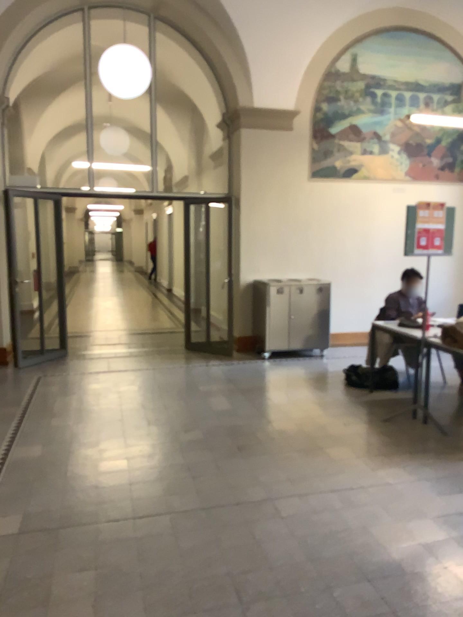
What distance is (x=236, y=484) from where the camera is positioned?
3.21 metres

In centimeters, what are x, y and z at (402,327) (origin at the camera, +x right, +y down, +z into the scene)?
(157, 24, 464)

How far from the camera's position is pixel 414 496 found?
3047mm

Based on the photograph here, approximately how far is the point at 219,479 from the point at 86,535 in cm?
92

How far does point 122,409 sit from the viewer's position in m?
4.52

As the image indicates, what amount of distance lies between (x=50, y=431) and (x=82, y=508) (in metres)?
1.27

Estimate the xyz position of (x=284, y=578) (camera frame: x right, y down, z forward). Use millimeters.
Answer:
(247, 1264, 2326)

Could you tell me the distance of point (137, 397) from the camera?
4824 millimetres

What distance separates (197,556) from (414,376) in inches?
103

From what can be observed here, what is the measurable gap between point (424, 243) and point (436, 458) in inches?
64.2

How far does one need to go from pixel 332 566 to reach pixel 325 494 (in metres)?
0.68

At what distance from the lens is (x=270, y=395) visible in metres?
4.95

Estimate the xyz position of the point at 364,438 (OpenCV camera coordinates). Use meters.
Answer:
(1.03, 1.06, 3.93)

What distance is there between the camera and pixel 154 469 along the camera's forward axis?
11.1 feet

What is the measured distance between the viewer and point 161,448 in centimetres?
374

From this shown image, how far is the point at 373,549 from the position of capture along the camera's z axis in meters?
2.53

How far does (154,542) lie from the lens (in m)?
2.59
